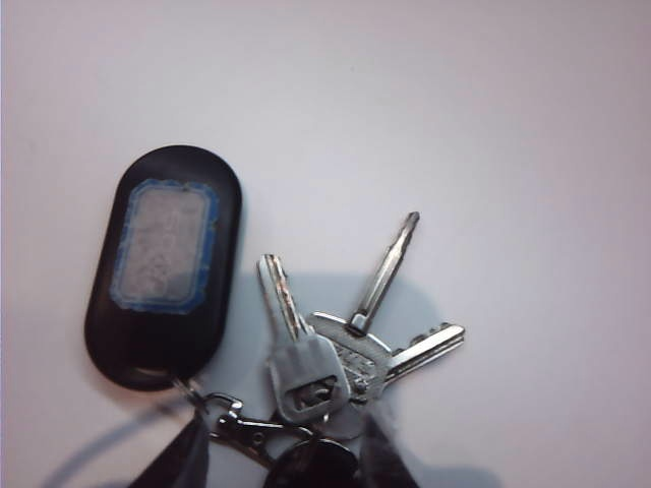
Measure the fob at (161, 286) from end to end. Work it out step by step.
Actual size ~ 6.8 cm
Opposite edges: (141, 389), (190, 147)
Size in the image = sqrt((190 - 141)**2 + (389 - 147)**2) = 247 px
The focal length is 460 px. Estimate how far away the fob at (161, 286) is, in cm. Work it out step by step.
Distance from the camera = focal length * actual size / size in the image = 460 * 6.8 / 247 = 12.7 cm
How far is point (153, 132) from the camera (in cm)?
14.9
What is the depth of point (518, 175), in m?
0.162
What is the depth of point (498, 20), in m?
0.184
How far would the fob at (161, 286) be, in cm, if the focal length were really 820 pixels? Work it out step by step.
Distance from the camera = focal length * actual size / size in the image = 820 * 6.8 / 247 = 22.6 cm
